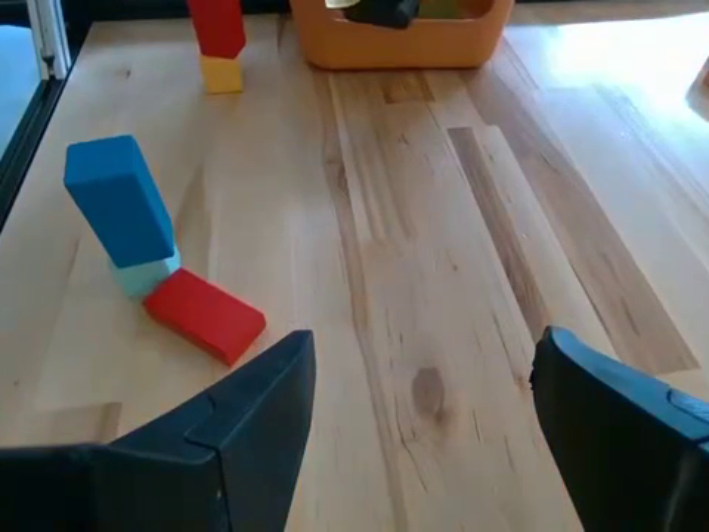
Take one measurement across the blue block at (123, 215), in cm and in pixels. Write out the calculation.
Real size: about 6.5 cm
Edges: (91, 142), (144, 262)
Size in the image = sqrt((144 - 91)^2 + (262 - 142)^2) = 131 px
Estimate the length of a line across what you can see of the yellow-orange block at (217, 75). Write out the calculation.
Real size: about 3.3 cm
Edges: (201, 75), (241, 75)
Size in the image = 241 - 201 = 40 px
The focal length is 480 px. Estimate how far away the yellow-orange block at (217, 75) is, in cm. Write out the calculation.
Depth = focal length * real size / size in the image = 480 * 3.3 / 40 = 39.6 cm
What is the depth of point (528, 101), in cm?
42.1
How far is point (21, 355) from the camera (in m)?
0.255
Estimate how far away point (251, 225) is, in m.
0.319
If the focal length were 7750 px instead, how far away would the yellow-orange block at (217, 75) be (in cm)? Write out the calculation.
Depth = focal length * real size / size in the image = 7750 * 3.3 / 40 = 639.4 cm
